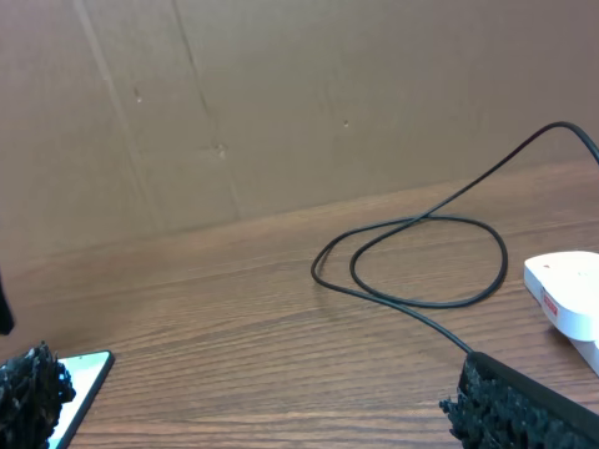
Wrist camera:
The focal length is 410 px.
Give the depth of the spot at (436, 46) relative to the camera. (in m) 0.537 m
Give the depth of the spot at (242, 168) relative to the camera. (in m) 0.622 m
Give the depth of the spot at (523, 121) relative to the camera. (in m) 0.570 m
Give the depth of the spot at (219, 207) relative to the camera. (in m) 0.651 m
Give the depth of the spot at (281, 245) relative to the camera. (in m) 0.547 m
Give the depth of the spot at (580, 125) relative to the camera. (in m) 0.568 m
